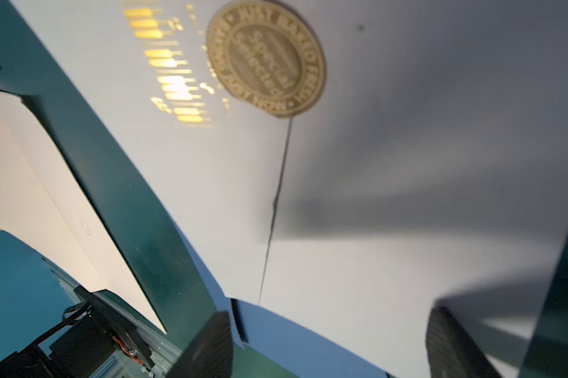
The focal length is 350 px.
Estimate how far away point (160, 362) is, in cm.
42.1
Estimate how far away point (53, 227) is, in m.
0.341
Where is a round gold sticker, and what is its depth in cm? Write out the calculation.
Position in the image: (266, 56)
Opposite edges: (207, 26), (325, 83)
Apparent span = √((325 - 207)² + (83 - 26)²) = 131 px
True span ≈ 3.2 cm
Depth = focal length × true span / apparent span = 350 × 3.2 / 131 = 8.5 cm
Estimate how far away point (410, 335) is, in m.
0.106
